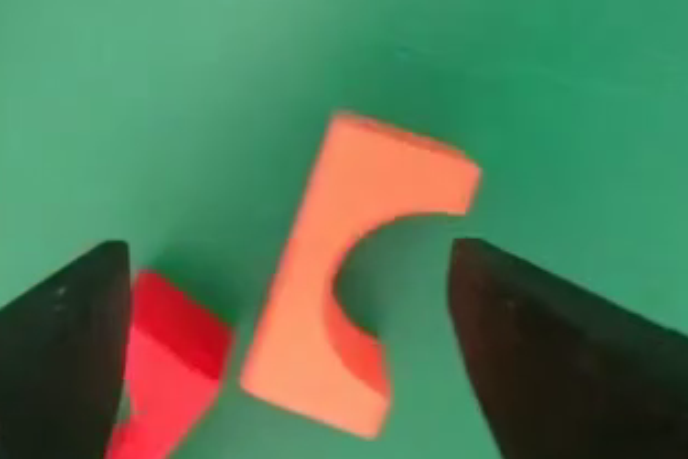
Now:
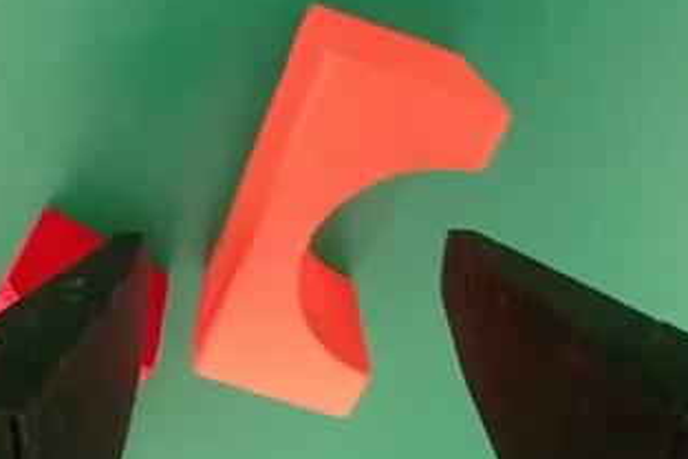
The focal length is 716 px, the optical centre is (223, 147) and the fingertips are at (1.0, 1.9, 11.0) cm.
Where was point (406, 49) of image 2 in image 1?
[409, 135]
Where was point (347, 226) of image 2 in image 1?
[373, 290]
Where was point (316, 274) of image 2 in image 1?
[339, 311]
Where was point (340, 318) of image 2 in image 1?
[362, 349]
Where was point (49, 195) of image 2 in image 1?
[147, 259]
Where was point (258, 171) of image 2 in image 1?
[295, 231]
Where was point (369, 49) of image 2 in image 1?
[374, 130]
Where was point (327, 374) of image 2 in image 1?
[350, 394]
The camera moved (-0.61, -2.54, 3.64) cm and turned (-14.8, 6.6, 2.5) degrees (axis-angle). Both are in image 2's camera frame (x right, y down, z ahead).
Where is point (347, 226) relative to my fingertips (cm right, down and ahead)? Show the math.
Match in image 1: (373, 290)
Lens distortion: small
With the camera's turn undone = (373, 290) rotated by (14.8, -6.6, -2.5) degrees = (288, 98)
Shift in y = 98 - 226 = -128 px
Pixels from centre = 98 - 147 = -49 px
Depth = (focal length * move down - pixels from centre * move ahead) / shift = (716 * (-2.54) - (-49) * 3.64) / (-128) = (-1818.64 - (-178.36)) / (-128) = -1640.28 / (-128) = 12.8 cm
Right of the camera = (x - centre x) * depth / focal length = (347 - 223) * 12.8 / 716 = 2.2 cm
Down from the camera = (y - centre y) * depth / focal length = (226 - 147) * 12.8 / 716 = 1.4 cm
Offset = (right, down, depth) - fingertips = (2.2, 1.4, 12.8) - (1.0, 1.9, 11.0) = (1.2, -0.5, 1.8) cm
Would closing now pinch that exact spot? no
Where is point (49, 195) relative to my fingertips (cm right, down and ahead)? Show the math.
Match in image 1: (147, 259)
Lens distortion: small
With the camera's turn undone = (147, 259) rotated by (14.8, -6.6, -2.5) degrees = (64, 78)
Shift in y = 78 - 195 = -117 px
Pixels from centre = 78 - 147 = -69 px
Depth = (focal length * move down - pixels from centre * move ahead) / shift = (716 * (-2.54) - (-69) * 3.64) / (-117) = (-1818.64 - (-251.16)) / (-117) = -1567.48 / (-117) = 13.4 cm
Right of the camera = (x - centre x) * depth / focal length = (49 - 223) * 13.4 / 716 = -3.3 cm
Down from the camera = (y - centre y) * depth / focal length = (195 - 147) * 13.4 / 716 = 0.9 cm
Offset = (right, down, depth) - fingertips = (-3.3, 0.9, 13.4) - (1.0, 1.9, 11.0) = (-4.3, -1.0, 2.4) cm
Would closing now pinch that exact spot? no
